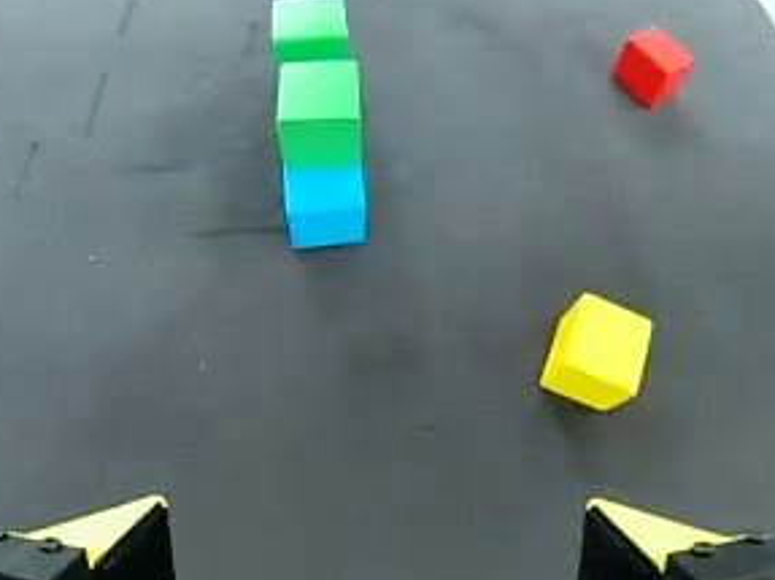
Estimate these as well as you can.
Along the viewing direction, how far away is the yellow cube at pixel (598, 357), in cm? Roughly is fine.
19 cm
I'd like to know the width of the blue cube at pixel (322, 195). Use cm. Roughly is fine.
3 cm
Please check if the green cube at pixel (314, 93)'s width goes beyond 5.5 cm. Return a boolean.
false
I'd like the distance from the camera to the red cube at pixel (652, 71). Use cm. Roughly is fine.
26 cm
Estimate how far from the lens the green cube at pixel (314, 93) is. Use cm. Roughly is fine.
20 cm
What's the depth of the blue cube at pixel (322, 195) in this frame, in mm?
213 mm
